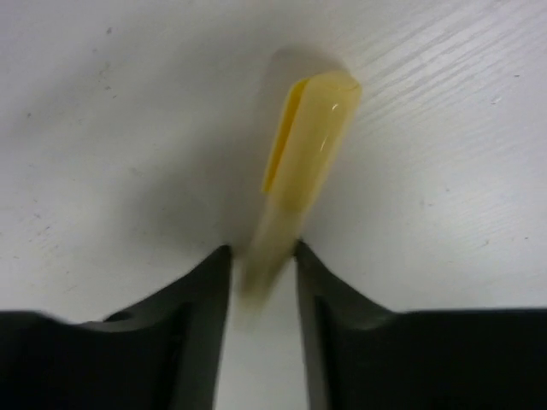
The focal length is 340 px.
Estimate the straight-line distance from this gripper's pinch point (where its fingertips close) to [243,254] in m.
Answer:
0.01

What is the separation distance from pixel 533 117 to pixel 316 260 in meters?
0.09

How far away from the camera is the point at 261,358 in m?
0.21

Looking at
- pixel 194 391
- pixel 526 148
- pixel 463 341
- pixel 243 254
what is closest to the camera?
pixel 463 341

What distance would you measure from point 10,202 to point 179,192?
6.9cm

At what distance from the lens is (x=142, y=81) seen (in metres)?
0.10

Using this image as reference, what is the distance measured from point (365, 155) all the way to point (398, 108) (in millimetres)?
20

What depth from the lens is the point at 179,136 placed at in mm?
116

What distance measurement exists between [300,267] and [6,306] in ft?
0.53

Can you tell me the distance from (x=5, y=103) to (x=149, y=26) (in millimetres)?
56

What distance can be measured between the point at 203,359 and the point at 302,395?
184 mm

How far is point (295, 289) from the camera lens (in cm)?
16.8

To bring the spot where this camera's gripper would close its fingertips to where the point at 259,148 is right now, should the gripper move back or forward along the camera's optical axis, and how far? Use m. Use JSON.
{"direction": "back", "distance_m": 0.031}

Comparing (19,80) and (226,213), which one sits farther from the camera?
(226,213)

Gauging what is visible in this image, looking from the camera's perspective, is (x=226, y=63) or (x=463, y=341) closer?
(x=463, y=341)

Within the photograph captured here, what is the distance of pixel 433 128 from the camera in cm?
11.4

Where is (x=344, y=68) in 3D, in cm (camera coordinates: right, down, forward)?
(2.1, -4.2, 10.2)

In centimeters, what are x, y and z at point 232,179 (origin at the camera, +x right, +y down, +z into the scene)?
(-1.6, -1.0, 12.7)

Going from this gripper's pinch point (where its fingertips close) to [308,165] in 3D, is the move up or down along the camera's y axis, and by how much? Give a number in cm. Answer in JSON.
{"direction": "up", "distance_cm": 3.3}

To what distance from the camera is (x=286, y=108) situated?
0.11 m

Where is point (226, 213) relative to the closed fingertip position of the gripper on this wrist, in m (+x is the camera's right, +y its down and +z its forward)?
(-0.015, -0.017, -0.013)

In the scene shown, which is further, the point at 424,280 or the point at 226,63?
the point at 424,280

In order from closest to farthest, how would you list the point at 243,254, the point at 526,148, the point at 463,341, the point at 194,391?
the point at 463,341, the point at 194,391, the point at 526,148, the point at 243,254

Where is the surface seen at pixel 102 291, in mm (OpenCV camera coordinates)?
(-87, 43, 169)

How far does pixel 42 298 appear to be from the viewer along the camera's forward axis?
0.567ft

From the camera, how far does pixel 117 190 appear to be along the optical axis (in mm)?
130

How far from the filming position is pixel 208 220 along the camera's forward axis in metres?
0.14
